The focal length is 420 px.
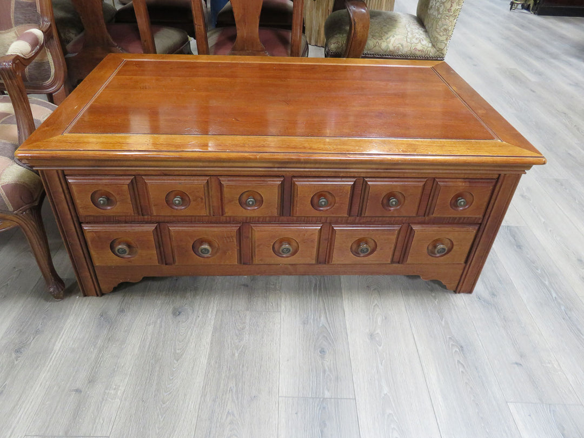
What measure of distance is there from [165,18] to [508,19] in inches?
155

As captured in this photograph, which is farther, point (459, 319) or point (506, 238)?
point (506, 238)

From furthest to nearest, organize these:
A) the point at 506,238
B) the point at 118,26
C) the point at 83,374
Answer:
the point at 118,26 > the point at 506,238 > the point at 83,374

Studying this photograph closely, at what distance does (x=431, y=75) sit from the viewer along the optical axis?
139 centimetres

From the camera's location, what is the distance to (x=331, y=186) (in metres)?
1.04

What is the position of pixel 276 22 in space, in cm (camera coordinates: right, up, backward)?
(-7, 92, -197)

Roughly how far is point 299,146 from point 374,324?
0.57m

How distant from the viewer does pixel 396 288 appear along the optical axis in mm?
1328

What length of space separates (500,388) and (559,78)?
108 inches

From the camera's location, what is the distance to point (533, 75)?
118 inches

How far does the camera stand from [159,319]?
120 centimetres

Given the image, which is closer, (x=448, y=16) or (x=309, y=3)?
(x=448, y=16)

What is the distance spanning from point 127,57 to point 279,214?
2.62ft

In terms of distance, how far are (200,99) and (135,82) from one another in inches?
9.0

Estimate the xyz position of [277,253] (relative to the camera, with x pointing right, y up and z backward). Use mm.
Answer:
(-42, -96, -1180)

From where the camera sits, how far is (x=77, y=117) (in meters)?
1.06

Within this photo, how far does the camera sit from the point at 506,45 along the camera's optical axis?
3.61 m

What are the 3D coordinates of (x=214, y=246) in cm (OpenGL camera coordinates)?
(-21, -8, -116)

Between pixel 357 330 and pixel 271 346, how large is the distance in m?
0.25

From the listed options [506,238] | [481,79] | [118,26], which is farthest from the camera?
[481,79]

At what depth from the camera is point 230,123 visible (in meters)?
1.07

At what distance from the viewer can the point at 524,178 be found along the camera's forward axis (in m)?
1.92
